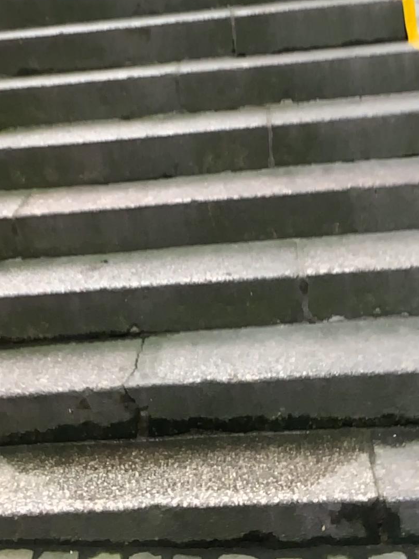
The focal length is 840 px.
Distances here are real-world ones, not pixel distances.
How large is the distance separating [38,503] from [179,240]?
3.17ft

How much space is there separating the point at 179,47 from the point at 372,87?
2.74ft

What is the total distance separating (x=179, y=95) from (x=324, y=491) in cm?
170

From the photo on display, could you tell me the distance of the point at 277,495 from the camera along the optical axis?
2.04 m

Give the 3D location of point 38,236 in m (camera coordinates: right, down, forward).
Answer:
(-0.56, -0.14, 2.76)

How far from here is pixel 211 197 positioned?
109 inches

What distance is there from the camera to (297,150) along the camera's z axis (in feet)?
9.50

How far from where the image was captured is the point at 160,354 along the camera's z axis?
2379mm

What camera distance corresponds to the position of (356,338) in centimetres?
237

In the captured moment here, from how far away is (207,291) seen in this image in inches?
98.3

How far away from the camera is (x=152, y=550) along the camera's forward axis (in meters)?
2.03

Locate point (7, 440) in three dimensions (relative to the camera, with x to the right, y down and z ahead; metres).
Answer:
(-0.56, 0.44, 2.32)

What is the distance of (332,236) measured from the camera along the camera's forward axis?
104 inches

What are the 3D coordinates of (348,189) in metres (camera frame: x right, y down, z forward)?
(0.45, -0.29, 2.72)

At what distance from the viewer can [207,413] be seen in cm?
228
